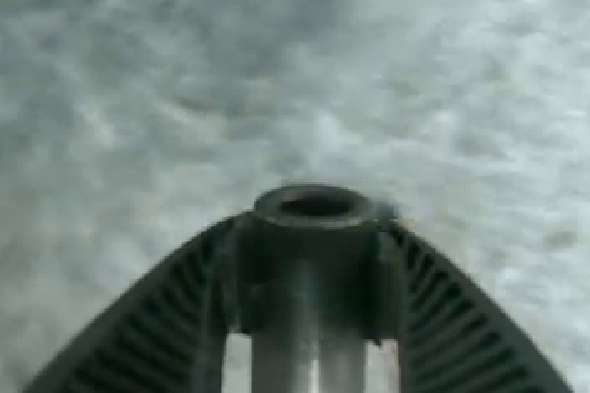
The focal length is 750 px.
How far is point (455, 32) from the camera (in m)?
0.177
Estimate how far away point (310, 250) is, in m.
0.113
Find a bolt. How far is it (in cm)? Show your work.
Position in the image: (308, 367)
Opposite edges: (246, 312), (373, 312)
Span in the image = 373 − 246 = 127 px
Real span ≈ 2.0 cm
Depth = focal length × real span / span in the image = 750 × 2.0 / 127 = 11.8 cm
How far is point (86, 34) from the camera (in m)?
0.175
